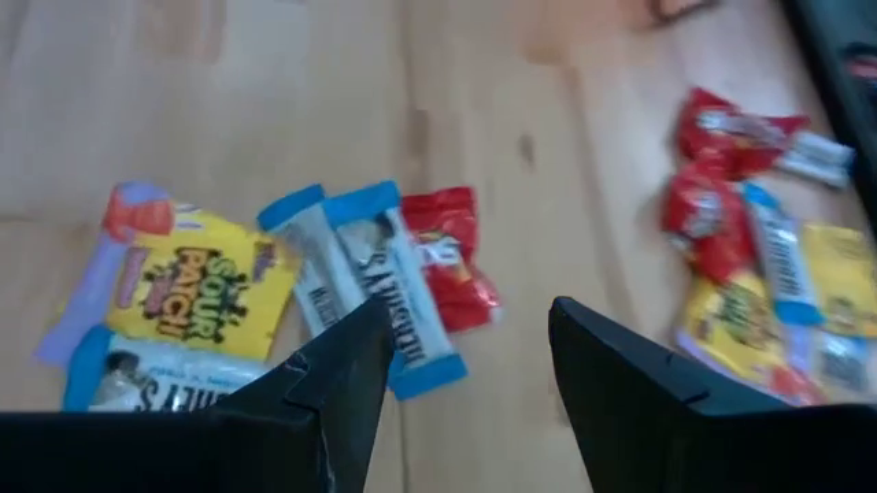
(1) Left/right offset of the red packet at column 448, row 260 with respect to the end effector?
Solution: left by 0.2in
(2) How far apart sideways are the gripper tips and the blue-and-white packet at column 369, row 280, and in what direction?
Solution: left by 1.6in
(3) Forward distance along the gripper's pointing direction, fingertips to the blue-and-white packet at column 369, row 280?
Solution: approximately 3.2in
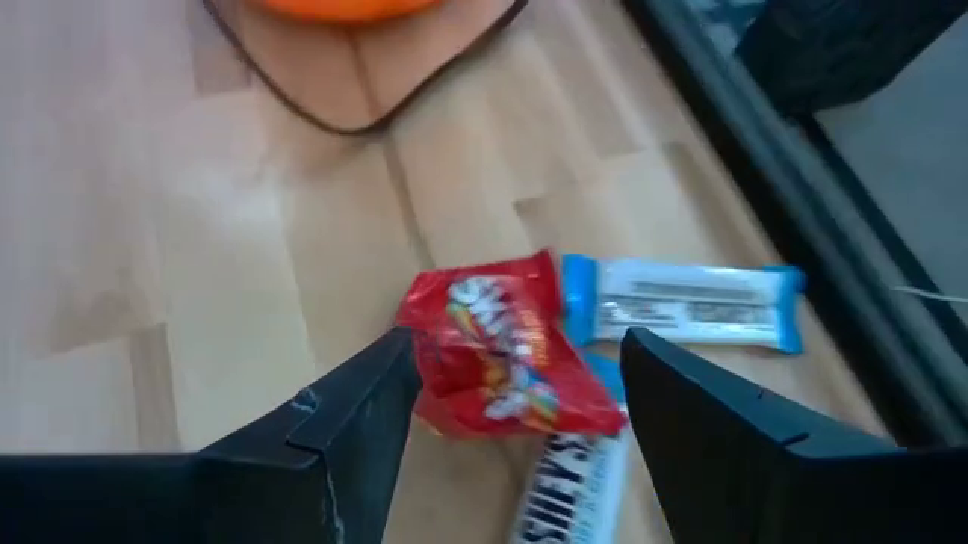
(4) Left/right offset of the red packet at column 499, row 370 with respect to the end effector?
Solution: left by 0.2in
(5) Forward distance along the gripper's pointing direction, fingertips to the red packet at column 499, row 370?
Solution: approximately 1.3in
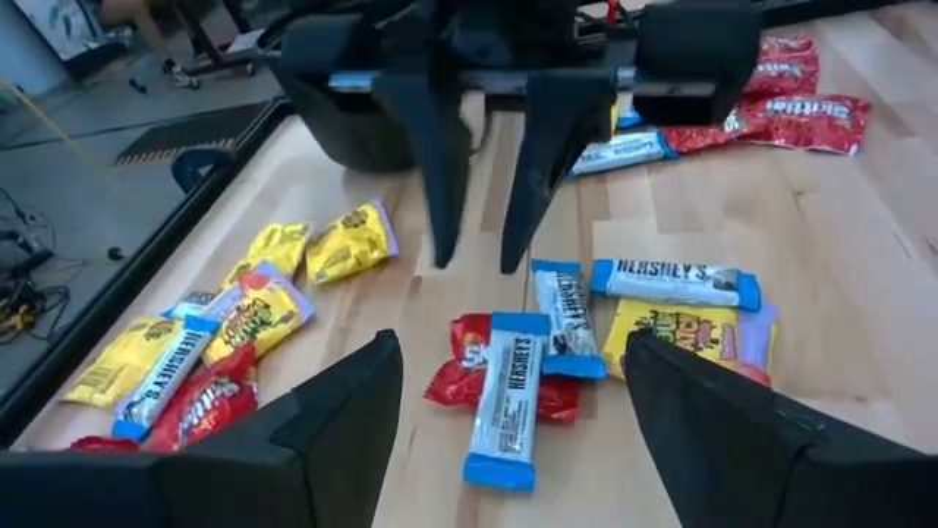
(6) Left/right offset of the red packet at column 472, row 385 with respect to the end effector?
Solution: left by 0.4in
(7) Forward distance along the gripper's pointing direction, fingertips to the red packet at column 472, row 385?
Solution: approximately 4.9in
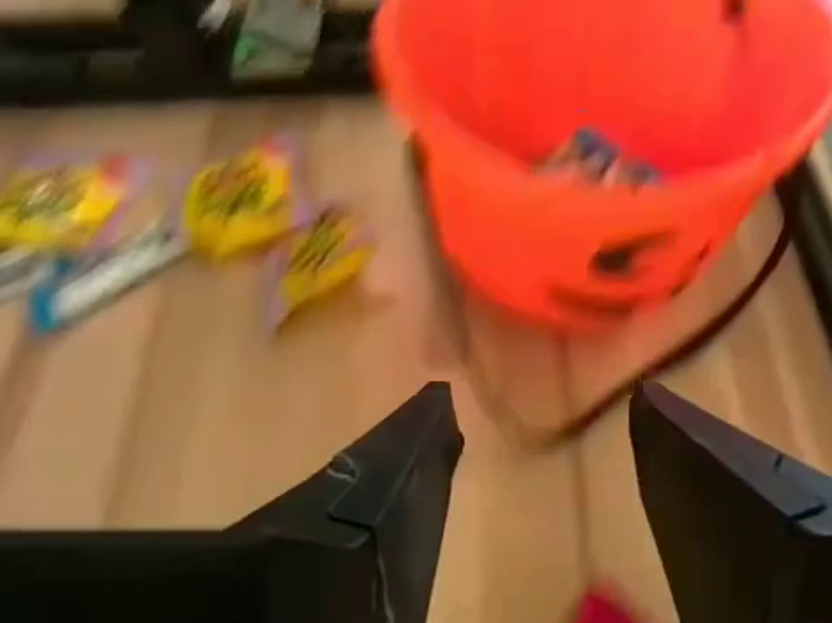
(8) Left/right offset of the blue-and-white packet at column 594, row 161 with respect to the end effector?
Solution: right by 1.5in
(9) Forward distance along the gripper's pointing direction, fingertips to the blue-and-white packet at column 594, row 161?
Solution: approximately 8.4in
